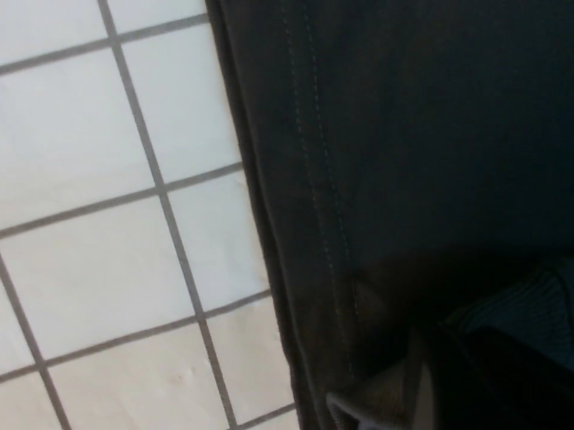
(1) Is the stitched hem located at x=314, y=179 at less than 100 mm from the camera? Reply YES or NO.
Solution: NO.
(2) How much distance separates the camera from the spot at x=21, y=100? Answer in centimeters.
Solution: 13.0 cm.
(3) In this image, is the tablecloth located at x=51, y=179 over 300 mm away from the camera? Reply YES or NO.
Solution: NO.
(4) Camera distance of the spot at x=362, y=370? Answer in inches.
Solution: 6.6 in.
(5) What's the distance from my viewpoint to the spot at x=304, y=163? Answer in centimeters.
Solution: 15.0 cm.
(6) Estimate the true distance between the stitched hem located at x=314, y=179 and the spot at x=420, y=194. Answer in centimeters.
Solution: 3.3 cm.
